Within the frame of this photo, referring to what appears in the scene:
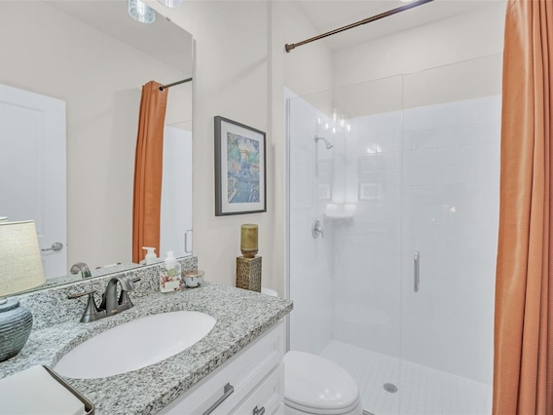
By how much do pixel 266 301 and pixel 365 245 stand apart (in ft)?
4.44

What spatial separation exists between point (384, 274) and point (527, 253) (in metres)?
1.08

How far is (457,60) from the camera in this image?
2046mm

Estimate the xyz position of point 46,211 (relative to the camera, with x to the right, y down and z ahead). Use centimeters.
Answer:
(-66, 1, 83)

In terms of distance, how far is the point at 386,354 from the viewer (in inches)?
79.3

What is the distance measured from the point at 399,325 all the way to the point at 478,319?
20.7 inches

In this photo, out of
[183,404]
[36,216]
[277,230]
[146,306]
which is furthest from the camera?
[277,230]

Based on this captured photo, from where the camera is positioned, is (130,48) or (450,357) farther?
(450,357)

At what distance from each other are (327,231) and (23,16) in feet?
6.50

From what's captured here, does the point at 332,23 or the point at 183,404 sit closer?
the point at 183,404

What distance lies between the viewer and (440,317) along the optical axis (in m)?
1.96

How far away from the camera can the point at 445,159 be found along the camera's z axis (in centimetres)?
191

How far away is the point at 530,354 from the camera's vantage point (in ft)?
3.35

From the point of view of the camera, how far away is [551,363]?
103 cm

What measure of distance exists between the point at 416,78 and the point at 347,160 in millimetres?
781

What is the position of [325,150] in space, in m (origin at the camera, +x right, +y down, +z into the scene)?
(0.40, -0.46, 2.20)

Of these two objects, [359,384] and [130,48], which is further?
[359,384]

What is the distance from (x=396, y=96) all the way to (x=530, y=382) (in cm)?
180

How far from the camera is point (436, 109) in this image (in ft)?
6.57

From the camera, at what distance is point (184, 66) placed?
1209 mm

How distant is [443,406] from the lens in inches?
65.0

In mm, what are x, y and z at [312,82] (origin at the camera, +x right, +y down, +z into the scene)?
(293, -1018, 2239)

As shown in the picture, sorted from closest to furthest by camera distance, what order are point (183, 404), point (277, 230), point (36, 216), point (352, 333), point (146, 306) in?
point (183, 404)
point (36, 216)
point (146, 306)
point (277, 230)
point (352, 333)
